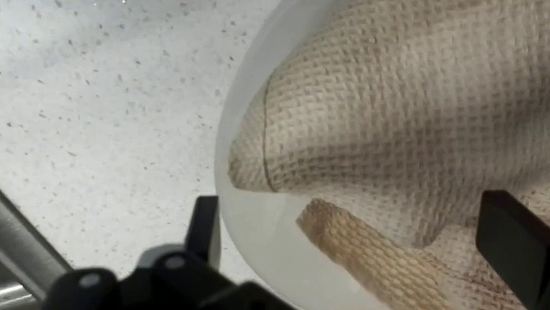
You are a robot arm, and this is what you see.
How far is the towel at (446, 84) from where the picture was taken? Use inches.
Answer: 7.4 inches
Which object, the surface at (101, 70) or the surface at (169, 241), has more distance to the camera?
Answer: the surface at (169, 241)
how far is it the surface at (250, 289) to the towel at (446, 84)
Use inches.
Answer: 5.1 inches
